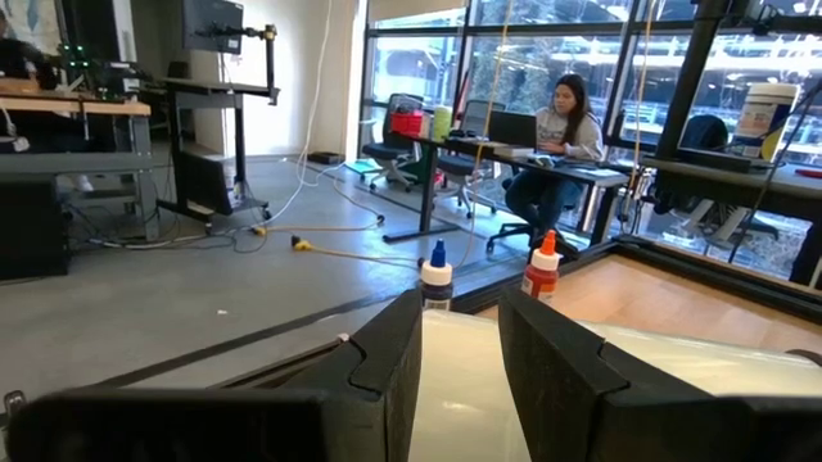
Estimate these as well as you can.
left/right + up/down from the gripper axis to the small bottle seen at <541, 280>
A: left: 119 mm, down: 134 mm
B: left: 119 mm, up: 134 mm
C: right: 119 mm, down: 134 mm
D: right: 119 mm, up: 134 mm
C: right: 119 mm, down: 134 mm
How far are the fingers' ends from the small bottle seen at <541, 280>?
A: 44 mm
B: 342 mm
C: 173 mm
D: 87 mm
B: 342 mm
